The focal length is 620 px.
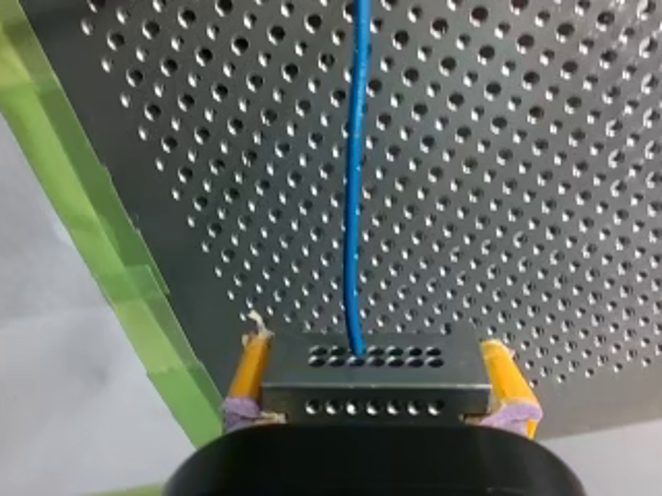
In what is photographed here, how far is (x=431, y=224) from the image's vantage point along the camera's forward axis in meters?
0.38

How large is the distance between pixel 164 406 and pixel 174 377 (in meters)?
0.04

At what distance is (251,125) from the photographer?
0.35 meters

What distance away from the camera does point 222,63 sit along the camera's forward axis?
0.33 m

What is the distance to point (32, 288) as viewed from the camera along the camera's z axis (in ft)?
1.42

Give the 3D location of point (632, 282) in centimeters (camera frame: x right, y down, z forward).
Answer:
(19.6, 2.2, 39.5)

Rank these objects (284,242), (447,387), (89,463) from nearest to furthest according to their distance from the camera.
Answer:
(447,387) → (284,242) → (89,463)

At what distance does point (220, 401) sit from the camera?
48.0 centimetres

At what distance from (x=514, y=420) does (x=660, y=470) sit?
19.23 inches

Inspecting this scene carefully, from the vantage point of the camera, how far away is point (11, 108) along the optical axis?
0.36m

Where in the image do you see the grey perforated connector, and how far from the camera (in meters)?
(377, 381), 0.108 meters

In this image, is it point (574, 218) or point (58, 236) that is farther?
point (58, 236)

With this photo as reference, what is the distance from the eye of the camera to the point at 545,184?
361mm

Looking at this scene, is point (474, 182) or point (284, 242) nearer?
point (474, 182)

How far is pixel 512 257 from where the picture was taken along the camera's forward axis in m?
0.39

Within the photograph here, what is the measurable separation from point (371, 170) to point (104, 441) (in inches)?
12.89

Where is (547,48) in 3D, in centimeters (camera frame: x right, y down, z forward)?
(11.1, -10.3, 31.9)

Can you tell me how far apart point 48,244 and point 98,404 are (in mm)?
147

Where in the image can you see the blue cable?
[356,187]
